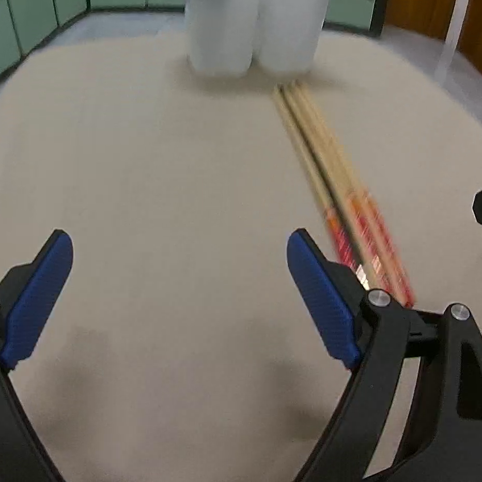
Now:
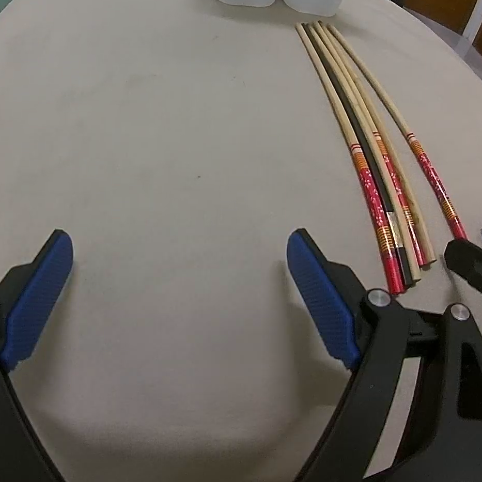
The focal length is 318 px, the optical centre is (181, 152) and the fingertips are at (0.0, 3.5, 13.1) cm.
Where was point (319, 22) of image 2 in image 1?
[294, 82]
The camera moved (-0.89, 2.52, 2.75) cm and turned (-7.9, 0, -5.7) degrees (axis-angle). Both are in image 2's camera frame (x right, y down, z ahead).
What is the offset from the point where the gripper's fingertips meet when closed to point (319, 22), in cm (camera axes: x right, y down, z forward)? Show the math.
Same point in image 1: (294, 82)
Lens distortion: too large to triangulate
Estimated depth ≈ 27.7 cm
Right of the camera ≈ 13.7 cm
Down from the camera ≈ -13.0 cm
Offset = (right, down, depth) - fingertips = (13.7, -13.0, 27.7) - (0.0, 3.5, 13.1) = (13.7, -16.5, 14.6) cm
Would closing now pinch that exact spot? no
